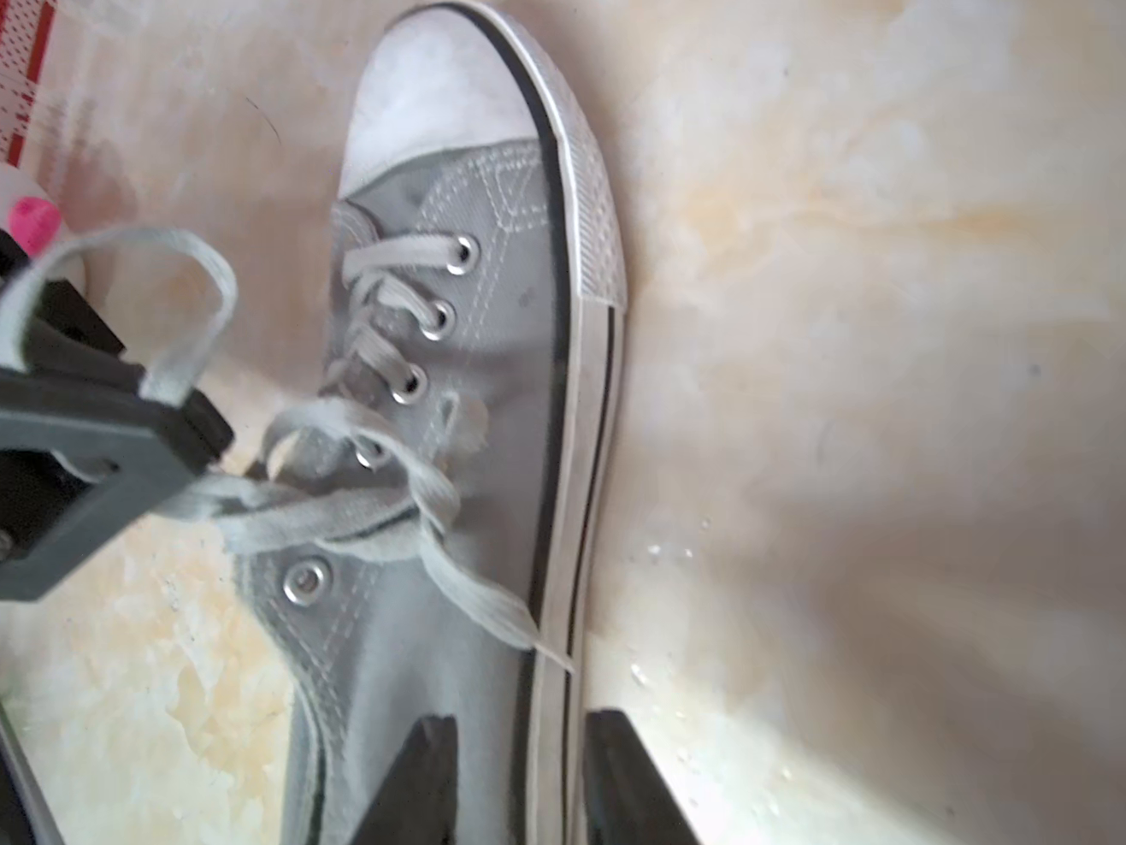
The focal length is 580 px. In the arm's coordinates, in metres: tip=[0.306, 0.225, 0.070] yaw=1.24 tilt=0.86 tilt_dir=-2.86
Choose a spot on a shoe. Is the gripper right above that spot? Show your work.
Shoe: pixel (413, 537)
Spot straight below the gripper: (648, 691)
Gap right in the image ≈ -0.037 m
Gap up in the image ≈ 0.035 m
Image right, in the arm's axes = (cos(yaw), sin(yaw)) = (cos(1.24), sin(1.24)) = (0.325, 0.946)
Image up, in the arm's axes = (-sin(yaw), cos(yaw)) = (-0.946, 0.325)
Move = gap right × image right + gap up × image up = -0.037 × (0.325, 0.946) + 0.035 × (-0.946, 0.325) = (-0.045, -0.024) m
Target = tip + move = (0.306, 0.225) + (-0.045, -0.024) = (0.261, 0.201) m
Distance to move = √((-0.045)² + (-0.024)²) = 0.051 m
Lined up (within 0.02 m)? 0.051 ≥ 0.02, so no
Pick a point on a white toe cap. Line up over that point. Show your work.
White toe cap: pixel (441, 99)
Spot straight below the gripper: (648, 691)
Gap right in the image ≈ -0.033 m
Gap up in the image ≈ 0.141 m
Image right, in the arm's axes = (cos(yaw), sin(yaw)) = (cos(1.24), sin(1.24)) = (0.325, 0.946)
Image up, in the arm's axes = (-sin(yaw), cos(yaw)) = (-0.946, 0.325)
Move = gap right × image right + gap up × image up = -0.033 × (0.325, 0.946) + 0.141 × (-0.946, 0.325) = (-0.144, 0.015) m
Target = tip + move = (0.306, 0.225) + (-0.144, 0.015) = (0.162, 0.240) m
Distance to move = √((-0.144)² + 0.015²) = 0.145 m
Lined up already (within 0.02 m)? 0.145 ≥ 0.02, so no
